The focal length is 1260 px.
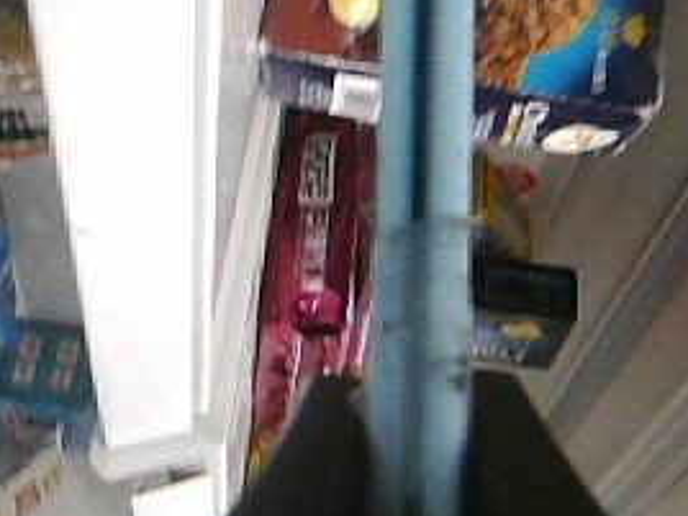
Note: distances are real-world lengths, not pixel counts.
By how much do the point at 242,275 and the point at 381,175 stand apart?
39.9cm

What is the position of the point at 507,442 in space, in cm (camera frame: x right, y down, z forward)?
(1.3, 1.5, 10.2)

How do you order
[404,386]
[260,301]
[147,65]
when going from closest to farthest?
[404,386], [147,65], [260,301]

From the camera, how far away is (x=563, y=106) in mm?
358

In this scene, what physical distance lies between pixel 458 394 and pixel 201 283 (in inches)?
9.31

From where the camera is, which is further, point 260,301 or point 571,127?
point 260,301

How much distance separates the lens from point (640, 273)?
1.023 m

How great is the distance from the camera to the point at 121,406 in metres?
0.397

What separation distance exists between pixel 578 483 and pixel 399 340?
0.018m

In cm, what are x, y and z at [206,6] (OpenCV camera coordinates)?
(-2.5, -4.6, 23.1)

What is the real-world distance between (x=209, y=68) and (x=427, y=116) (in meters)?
0.148

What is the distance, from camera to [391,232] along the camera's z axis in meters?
0.107

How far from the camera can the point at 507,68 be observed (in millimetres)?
357

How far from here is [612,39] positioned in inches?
14.08

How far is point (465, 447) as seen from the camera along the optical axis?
3.96 inches

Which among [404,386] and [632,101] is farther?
[632,101]

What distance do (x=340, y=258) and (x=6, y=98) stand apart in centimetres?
25.2

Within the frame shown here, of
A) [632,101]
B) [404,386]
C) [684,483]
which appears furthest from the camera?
[684,483]

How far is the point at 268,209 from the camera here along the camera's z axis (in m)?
0.595

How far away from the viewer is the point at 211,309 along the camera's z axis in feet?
1.162

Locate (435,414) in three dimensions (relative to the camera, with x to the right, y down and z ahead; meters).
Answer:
(0.007, 0.012, 0.098)
